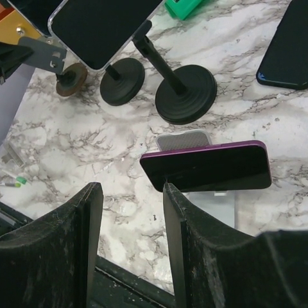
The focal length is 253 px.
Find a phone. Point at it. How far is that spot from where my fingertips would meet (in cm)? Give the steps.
Where the fingertips would meet: pixel (131, 188), depth ≈ 14.9 cm
Phone: pixel (206, 166), depth ≈ 28.8 cm
Forward = object depth - fingertip depth = 28.8 - 14.9 = 13.9 cm
Right of the fingertips ≈ 8.1 cm
Down from the fingertips ≈ -0.7 cm
Distance = sqrt(forward^2 + right^2 + down^2) = sqrt(13.9^2 + 8.1^2 + (-0.7)^2) = 16.1 cm
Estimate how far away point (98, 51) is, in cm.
27.5
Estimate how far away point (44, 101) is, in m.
0.71
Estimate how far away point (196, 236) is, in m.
0.07
